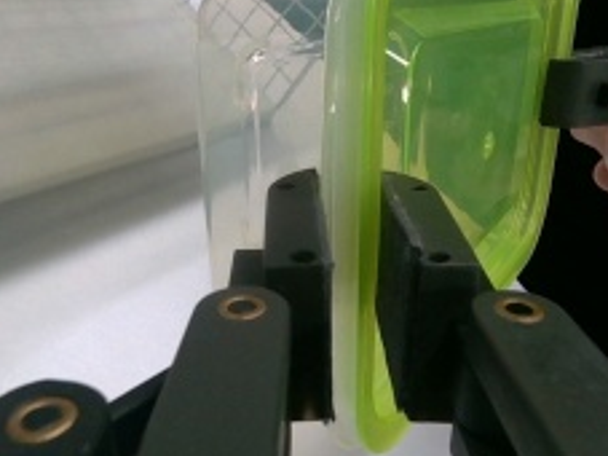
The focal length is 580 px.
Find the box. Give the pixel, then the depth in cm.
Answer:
[411, 116], 18.3 cm

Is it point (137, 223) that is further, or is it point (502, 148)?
point (137, 223)

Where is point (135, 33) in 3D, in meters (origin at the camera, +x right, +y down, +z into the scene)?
(-0.124, -0.143, 0.429)

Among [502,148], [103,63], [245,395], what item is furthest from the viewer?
[103,63]

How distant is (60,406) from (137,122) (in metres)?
0.335

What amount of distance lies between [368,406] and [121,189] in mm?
266

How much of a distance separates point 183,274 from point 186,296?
0.046 ft

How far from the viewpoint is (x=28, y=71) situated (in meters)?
0.352

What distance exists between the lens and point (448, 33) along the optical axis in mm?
180

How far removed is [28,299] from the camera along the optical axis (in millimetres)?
275

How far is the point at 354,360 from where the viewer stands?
11.1 cm

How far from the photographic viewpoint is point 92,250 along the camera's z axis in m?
0.310

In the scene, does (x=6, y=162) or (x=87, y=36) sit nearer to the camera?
(x=6, y=162)

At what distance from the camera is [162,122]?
1.265 ft

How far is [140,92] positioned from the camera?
1.287 feet

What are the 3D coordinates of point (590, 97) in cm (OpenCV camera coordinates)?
(10.2, -4.6, 20.7)

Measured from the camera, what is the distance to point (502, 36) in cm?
19.0

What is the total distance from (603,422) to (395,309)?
1.55 inches
